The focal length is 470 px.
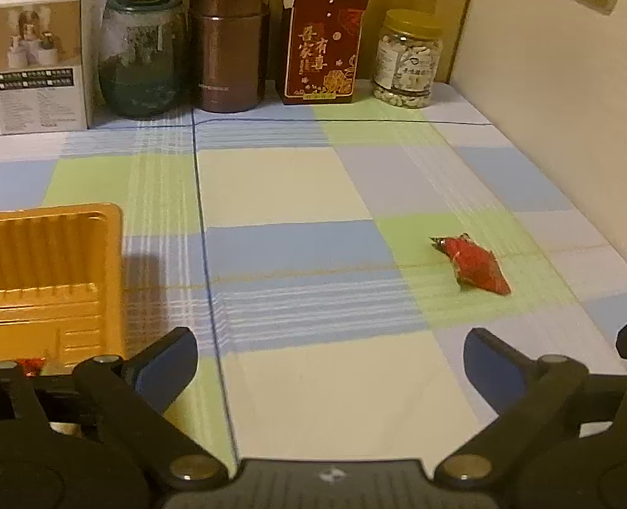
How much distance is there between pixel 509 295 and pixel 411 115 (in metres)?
0.365

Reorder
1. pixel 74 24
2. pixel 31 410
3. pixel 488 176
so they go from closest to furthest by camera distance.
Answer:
pixel 31 410 < pixel 74 24 < pixel 488 176

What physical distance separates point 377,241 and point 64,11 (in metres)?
0.450

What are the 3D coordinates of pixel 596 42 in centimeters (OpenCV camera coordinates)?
(35.9, -26.3, 46.7)

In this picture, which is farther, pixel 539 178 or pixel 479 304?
pixel 539 178

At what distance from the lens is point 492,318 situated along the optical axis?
0.396 m

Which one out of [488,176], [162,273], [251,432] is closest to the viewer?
[251,432]

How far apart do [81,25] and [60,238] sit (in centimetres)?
29.0

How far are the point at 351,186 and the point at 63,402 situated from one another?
46.4cm

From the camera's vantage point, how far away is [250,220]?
464mm

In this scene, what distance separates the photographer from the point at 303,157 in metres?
0.561

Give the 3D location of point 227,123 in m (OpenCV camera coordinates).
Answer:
(-0.117, -0.174, 0.604)

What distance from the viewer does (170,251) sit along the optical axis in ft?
1.384

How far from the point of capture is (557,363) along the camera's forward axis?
90 mm

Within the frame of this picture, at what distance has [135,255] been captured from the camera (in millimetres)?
411

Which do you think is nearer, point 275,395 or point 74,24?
point 275,395

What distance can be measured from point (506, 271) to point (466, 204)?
112 mm

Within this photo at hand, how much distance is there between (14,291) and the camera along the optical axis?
0.349 metres

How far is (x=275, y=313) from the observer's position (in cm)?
38.1

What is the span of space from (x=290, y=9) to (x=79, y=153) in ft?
1.101

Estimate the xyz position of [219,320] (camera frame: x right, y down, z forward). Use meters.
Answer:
(-0.076, 0.054, 0.370)

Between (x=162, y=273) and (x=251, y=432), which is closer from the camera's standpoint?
(x=251, y=432)

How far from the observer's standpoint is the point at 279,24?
631 millimetres
